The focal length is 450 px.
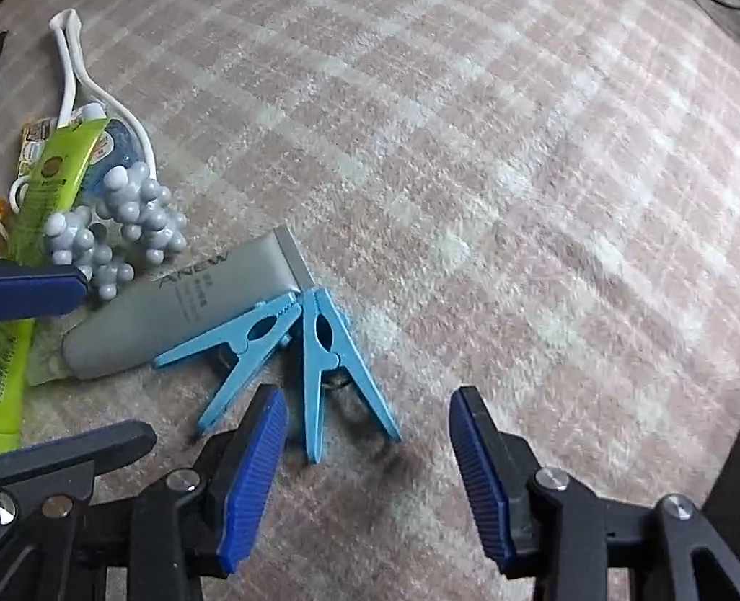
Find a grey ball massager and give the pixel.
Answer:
[119, 226]

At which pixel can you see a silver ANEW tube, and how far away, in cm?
(169,315), 14.2 cm

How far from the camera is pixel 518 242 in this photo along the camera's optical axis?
155mm

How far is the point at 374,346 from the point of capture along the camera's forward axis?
5.75 inches

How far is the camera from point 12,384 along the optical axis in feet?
0.403

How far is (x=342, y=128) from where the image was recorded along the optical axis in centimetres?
17.2

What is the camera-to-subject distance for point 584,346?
0.469 feet

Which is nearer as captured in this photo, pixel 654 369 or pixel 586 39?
pixel 654 369

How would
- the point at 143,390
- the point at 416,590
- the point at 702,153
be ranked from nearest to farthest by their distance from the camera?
the point at 416,590, the point at 143,390, the point at 702,153

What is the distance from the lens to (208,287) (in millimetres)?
145

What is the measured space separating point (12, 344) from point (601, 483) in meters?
0.215

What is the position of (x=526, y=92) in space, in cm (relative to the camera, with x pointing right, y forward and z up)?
(7.1, 17.6, 9.3)

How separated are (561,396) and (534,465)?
5.9 centimetres

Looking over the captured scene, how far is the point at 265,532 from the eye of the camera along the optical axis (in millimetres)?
129

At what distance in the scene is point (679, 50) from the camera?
0.618 ft

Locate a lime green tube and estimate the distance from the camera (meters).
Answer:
[37,214], 0.138 meters

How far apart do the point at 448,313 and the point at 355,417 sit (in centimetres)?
4.6

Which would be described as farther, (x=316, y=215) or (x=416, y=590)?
(x=316, y=215)

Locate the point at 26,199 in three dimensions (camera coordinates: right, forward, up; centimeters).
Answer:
(-14.6, 14.4, 4.1)

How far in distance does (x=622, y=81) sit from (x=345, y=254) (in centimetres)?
16.8
